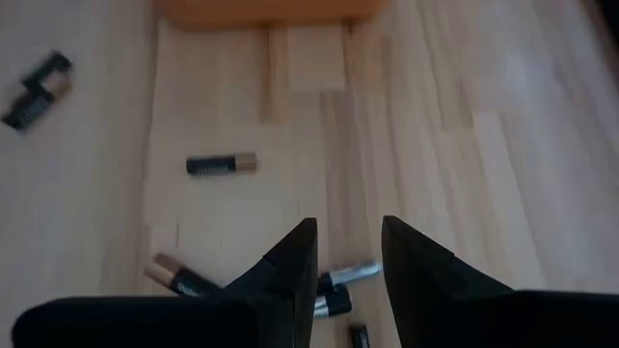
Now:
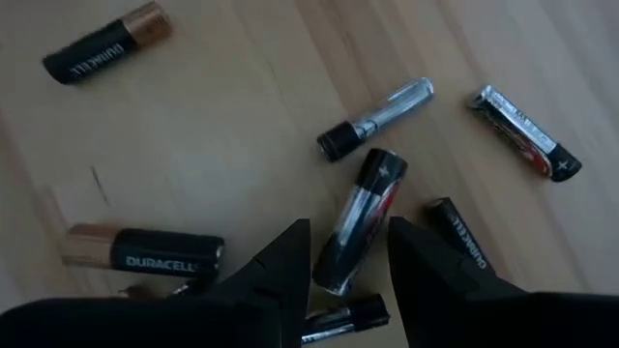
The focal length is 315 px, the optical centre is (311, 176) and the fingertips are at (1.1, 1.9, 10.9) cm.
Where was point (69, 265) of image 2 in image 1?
[147, 276]
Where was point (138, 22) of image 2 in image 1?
[243, 161]
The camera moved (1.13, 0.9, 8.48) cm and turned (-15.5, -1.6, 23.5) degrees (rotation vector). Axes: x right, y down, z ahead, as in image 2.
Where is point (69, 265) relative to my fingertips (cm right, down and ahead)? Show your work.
Same point in image 1: (147, 276)
Lens distortion: small
With the camera's turn undone = (147, 276) rotated by (15.5, 1.6, -23.5) degrees = (201, 239)
Shift in x = 201 - 69 = 132 px
Pixels from centre = 201 - 311 = -110 px
Depth = (focal length × move right - pixels from centre × move ahead) / shift = (315 × 1.13 - (-110) × 8.48) / 132 = (355.95 - (-932.8)) / 132 = 1288.75 / 132 = 9.8 cm
Right of the camera = (x - centre x) × depth / focal length = (69 - 311) × 9.8 / 315 = -7.5 cm
Down from the camera = (y - centre y) × depth / focal length = (265 - 176) × 9.8 / 315 = 2.8 cm
From the fingertips = (right, down, depth) - fingertips = (-7.5, 2.8, 9.8) - (1.1, 1.9, 10.9) = (-8.6, 0.9, -1.1) cm
If I closed now, would that point be between the fingertips? no
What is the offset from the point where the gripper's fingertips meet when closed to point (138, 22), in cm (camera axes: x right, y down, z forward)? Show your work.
Same point in image 1: (243, 161)
Lens distortion: small
With the camera's turn undone = (243, 161) rotated by (15.5, 1.6, -23.5) degrees = (232, 103)
Shift in x = 232 - 138 = 94 px
Pixels from centre = 232 - 311 = -79 px
Depth = (focal length × move right - pixels from centre × move ahead) / shift = (315 × 1.13 - (-79) × 8.48) / 94 = (355.95 - (-669.92)) / 94 = 1025.87 / 94 = 10.9 cm
Right of the camera = (x - centre x) × depth / focal length = (138 - 311) × 10.9 / 315 = -6.0 cm
Down from the camera = (y - centre y) × depth / focal length = (22 - 176) × 10.9 / 315 = -5.3 cm
From the fingertips = (right, down, depth) - fingertips = (-6.0, -5.3, 10.9) - (1.1, 1.9, 10.9) = (-7.1, -7.2, 0.0) cm
If I closed now, would that point be between the fingertips? no
